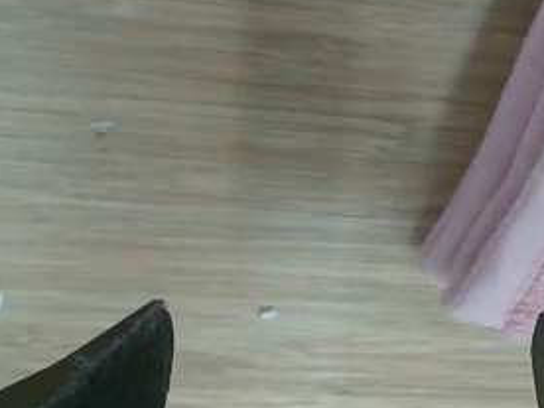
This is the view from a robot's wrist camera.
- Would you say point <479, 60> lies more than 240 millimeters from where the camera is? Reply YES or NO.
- NO
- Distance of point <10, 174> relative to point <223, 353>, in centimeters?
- Going straight from point <223, 353> to point <10, 174> covers 6.6 centimeters.
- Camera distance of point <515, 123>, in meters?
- The distance between the lens and point <515, 123> is 0.174 meters.
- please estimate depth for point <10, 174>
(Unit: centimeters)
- Point <10, 174> is at a depth of 18.1 centimeters.
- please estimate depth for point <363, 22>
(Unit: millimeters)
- Point <363, 22> lies at roughly 167 millimeters from the camera.
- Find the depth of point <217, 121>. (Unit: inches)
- The z-distance from the camera to point <217, 121> is 6.9 inches.
